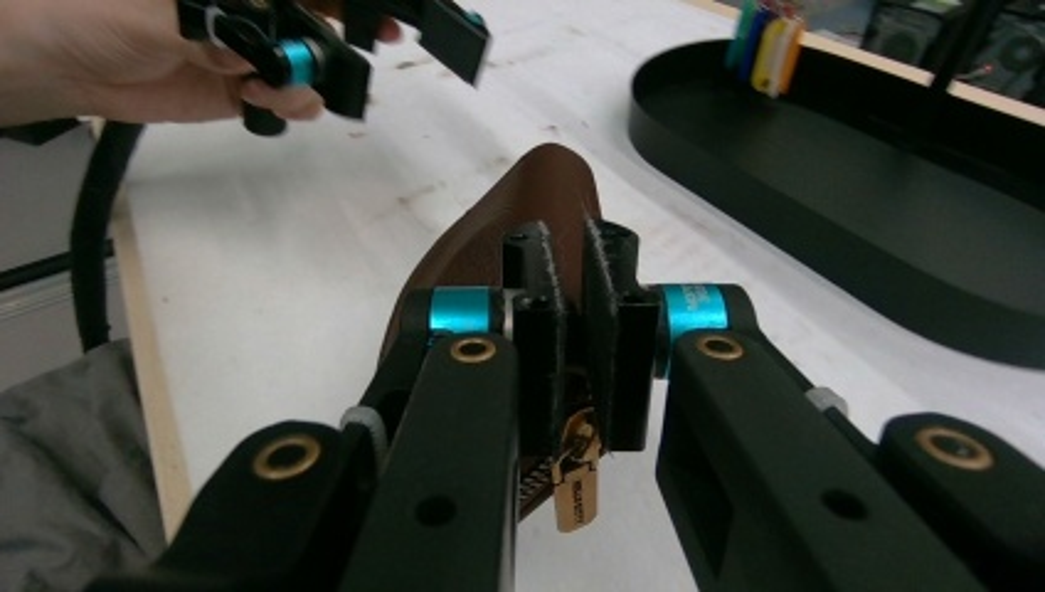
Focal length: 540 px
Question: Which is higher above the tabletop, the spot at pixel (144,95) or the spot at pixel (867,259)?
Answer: the spot at pixel (144,95)

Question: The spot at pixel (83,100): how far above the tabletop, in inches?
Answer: 3 inches

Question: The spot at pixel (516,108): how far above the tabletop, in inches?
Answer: 0 inches

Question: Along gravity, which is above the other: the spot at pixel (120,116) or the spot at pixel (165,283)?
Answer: the spot at pixel (120,116)

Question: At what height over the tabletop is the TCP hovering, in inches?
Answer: 4 inches

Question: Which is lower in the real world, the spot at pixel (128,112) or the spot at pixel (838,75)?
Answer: the spot at pixel (838,75)

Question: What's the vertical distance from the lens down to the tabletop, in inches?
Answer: 7 inches

